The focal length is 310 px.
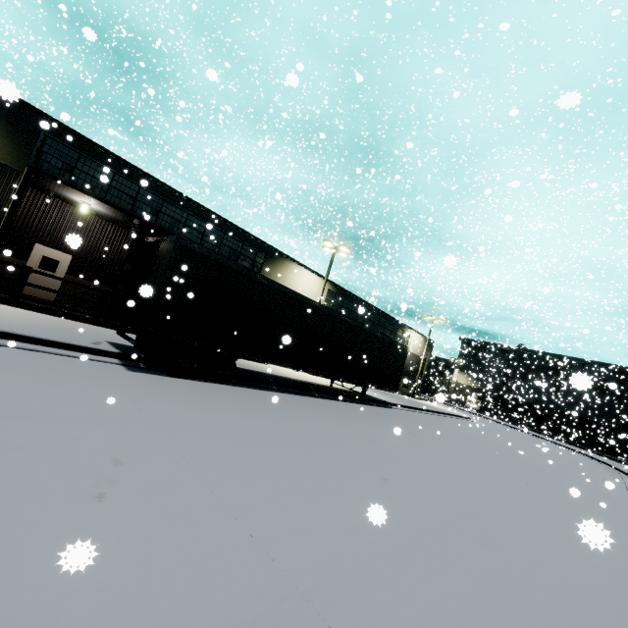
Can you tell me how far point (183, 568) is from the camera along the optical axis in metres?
2.44

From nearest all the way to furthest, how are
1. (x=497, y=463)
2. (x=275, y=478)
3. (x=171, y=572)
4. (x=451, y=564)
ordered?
(x=171, y=572), (x=451, y=564), (x=275, y=478), (x=497, y=463)

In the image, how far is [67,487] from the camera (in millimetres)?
2979

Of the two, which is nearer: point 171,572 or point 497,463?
point 171,572

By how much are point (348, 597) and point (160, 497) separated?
205cm

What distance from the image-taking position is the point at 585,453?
32.6 m

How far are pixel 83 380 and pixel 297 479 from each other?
4.81 meters

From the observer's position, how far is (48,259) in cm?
1568

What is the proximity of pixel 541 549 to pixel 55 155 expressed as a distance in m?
20.5

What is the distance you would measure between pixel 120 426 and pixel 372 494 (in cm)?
404

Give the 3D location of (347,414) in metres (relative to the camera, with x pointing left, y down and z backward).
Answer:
(-1.30, 3.87, -12.07)

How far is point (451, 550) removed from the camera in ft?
13.2

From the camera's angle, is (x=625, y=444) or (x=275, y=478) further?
(x=625, y=444)

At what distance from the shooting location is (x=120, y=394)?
20.0 ft

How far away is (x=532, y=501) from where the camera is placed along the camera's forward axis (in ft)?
25.3

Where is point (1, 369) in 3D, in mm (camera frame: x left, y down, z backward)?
(5490, 974, -5516)

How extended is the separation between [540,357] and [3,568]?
80.3 metres

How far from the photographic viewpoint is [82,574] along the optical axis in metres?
2.14

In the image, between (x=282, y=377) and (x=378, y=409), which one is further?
(x=378, y=409)

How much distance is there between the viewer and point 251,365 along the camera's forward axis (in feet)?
53.8

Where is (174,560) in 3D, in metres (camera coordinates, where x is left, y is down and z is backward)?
(1.11, 1.96, -2.49)

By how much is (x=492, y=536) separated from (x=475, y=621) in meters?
2.49

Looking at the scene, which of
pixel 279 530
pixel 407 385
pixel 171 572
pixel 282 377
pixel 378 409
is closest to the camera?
pixel 171 572
